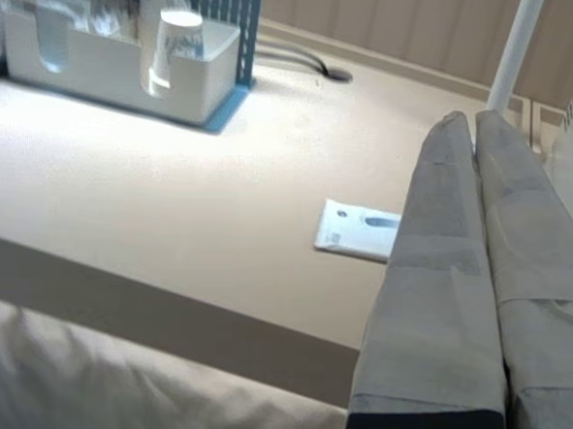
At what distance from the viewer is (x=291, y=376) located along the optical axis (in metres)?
0.663

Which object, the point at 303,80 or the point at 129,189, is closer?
the point at 129,189

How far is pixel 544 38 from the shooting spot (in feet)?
3.401

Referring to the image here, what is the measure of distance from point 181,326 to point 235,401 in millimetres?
302

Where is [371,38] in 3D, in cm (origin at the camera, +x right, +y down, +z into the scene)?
(16.0, -33.2, 115.5)

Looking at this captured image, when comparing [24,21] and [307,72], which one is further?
[307,72]

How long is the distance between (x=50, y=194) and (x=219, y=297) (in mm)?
238

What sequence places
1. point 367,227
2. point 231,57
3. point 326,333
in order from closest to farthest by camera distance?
point 326,333
point 367,227
point 231,57

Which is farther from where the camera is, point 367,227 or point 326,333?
point 367,227

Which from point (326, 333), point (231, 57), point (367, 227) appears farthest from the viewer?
point (231, 57)

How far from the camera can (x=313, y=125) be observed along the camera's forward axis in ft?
3.144

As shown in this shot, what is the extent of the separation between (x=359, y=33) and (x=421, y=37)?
11.8 cm

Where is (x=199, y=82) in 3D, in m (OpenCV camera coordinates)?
(-0.111, -0.176, 0.864)

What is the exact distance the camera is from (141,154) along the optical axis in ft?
2.743

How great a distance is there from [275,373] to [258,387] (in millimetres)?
284

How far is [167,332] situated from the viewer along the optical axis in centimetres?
68.3

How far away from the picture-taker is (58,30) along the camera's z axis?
87.5 cm

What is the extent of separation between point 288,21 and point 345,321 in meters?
0.733

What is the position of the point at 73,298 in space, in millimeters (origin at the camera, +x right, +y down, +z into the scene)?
(-208, 83, 700)

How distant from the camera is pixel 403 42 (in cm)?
113.9

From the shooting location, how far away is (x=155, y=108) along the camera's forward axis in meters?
0.904

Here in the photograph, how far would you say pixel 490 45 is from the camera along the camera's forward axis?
1.082 meters

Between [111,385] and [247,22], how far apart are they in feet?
1.818
